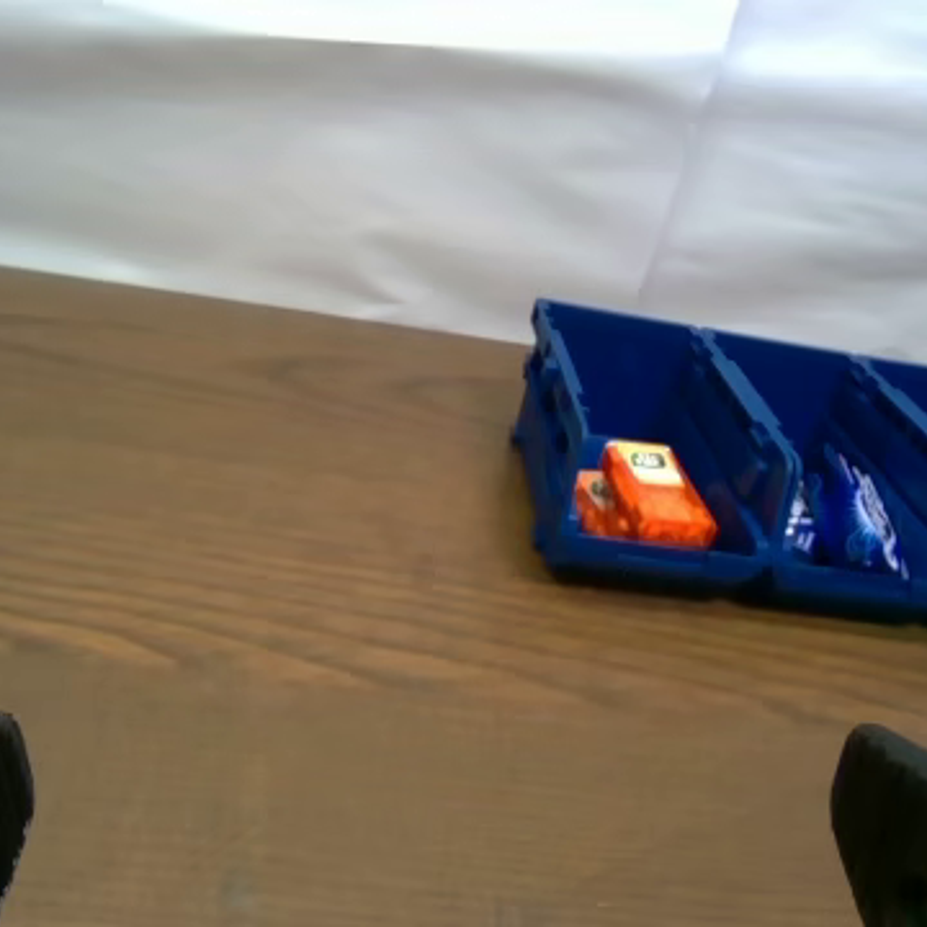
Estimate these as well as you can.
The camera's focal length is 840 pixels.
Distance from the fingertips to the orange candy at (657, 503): 30.8cm.
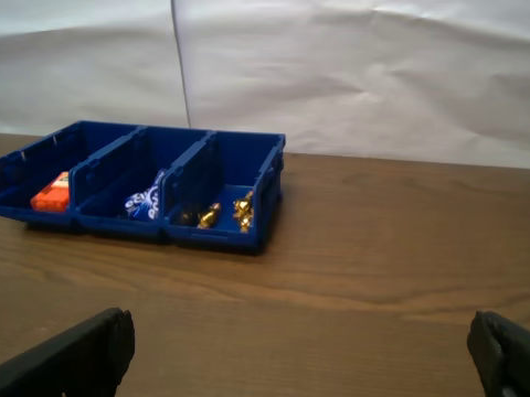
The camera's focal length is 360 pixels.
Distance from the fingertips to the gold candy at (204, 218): 34.0cm.
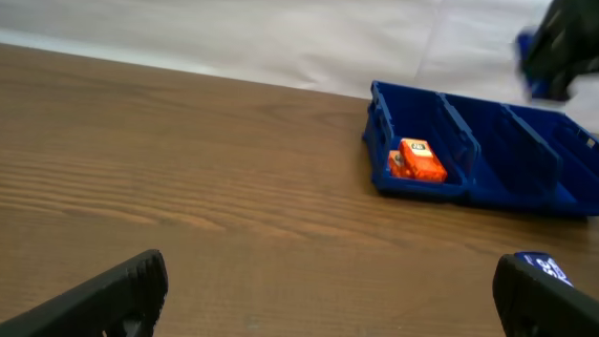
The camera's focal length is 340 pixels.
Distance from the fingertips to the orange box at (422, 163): 30.9cm.
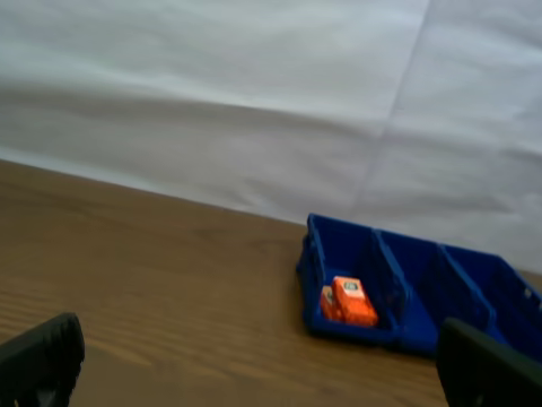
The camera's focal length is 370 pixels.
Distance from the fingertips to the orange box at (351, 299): 34.5cm.
